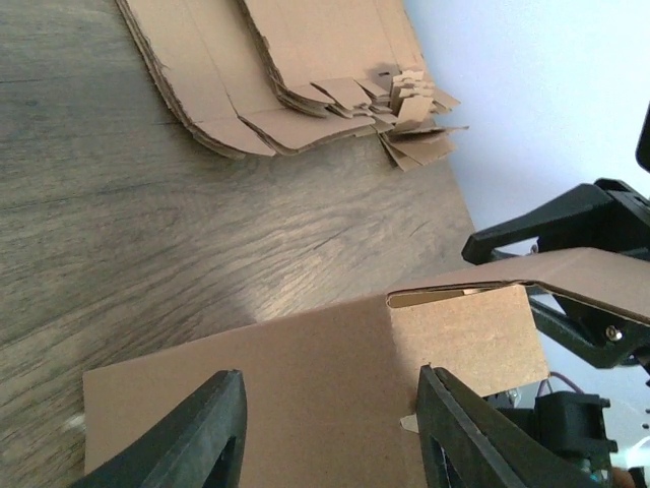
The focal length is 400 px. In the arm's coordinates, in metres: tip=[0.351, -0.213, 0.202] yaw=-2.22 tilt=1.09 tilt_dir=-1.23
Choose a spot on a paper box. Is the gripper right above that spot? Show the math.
Paper box: pixel (330, 371)
Going straight down, the gripper lands at: (83, 405)
Offset right in the picture ≈ 0.020 m
Offset up in the picture ≈ 0.008 m
Picture right, in the arm's axes = (cos(yaw), sin(yaw)) = (cos(-2.22), sin(-2.22)) = (-0.605, -0.797)
Picture up, in the arm's axes = (-sin(yaw), cos(yaw)) = (0.797, -0.605)
Move = offset right × picture right + offset up × picture up = 0.020 × (-0.605, -0.797) + 0.008 × (0.797, -0.605) = (-0.006, -0.021) m
Goal = tip + move = (0.351, -0.213) + (-0.006, -0.021) = (0.345, -0.234) m
Distance to move = √((-0.006)² + (-0.021)²) = 0.022 m
Lined up (within 0.02 m)? 0.022 ≥ 0.02, so no
